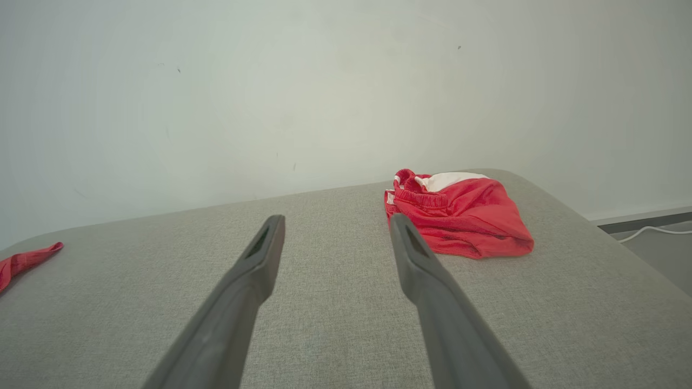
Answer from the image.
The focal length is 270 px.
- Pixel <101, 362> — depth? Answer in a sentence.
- Pixel <101, 362> sits 22.9 centimetres from the camera.
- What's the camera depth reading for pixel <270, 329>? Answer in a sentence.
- The photo places pixel <270, 329> at a depth of 24.0 centimetres.
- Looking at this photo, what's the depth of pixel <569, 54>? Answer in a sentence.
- The camera's distance to pixel <569, 54> comes out to 52.0 centimetres.
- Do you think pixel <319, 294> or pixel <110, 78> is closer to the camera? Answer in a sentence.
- Of pixel <319, 294> and pixel <110, 78>, the shallower in depth is pixel <319, 294>.
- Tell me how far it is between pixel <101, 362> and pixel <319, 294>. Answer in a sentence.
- The Euclidean distance from pixel <101, 362> to pixel <319, 294> measures 20.8 centimetres.
